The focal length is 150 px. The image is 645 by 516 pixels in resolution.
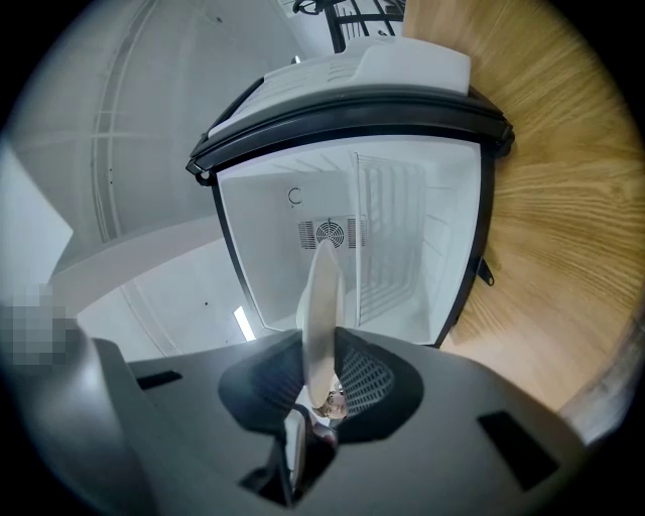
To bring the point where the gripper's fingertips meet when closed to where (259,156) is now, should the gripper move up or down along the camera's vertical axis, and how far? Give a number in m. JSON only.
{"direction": "up", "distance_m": 0.196}

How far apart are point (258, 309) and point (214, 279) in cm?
278.4

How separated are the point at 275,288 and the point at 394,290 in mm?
344

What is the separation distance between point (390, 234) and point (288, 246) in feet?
0.960

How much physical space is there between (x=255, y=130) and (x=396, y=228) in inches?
14.39

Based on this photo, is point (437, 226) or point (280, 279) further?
point (280, 279)

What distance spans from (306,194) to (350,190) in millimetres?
117

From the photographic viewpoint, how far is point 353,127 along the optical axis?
141mm

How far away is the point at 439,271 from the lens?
0.865 feet

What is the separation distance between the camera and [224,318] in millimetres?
2549

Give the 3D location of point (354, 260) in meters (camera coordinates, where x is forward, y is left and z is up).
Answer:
(0.442, -0.092, -0.012)

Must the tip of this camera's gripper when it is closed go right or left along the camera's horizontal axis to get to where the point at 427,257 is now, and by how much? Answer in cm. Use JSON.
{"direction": "right", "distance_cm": 25.3}

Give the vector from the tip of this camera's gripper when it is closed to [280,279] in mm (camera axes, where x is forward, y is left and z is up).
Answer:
(301, 109, -11)

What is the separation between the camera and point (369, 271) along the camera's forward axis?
448 millimetres

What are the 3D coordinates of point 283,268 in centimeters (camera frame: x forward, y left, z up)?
(42.5, 11.2, -3.5)

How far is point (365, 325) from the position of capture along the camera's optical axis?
338mm

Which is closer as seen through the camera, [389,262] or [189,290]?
[389,262]

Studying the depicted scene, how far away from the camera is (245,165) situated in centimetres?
19.9

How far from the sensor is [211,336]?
86.91 inches

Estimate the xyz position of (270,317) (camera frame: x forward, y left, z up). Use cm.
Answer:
(36.5, 13.5, -15.9)

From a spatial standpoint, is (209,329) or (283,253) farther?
(209,329)

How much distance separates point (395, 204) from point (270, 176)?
0.989 feet

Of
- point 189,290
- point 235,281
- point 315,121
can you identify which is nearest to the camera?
point 315,121

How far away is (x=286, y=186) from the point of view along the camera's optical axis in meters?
0.393

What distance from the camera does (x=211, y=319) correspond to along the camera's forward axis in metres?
2.270

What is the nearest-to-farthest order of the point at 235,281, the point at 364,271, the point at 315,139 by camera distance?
1. the point at 315,139
2. the point at 364,271
3. the point at 235,281

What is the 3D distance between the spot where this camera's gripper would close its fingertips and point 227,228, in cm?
25.3
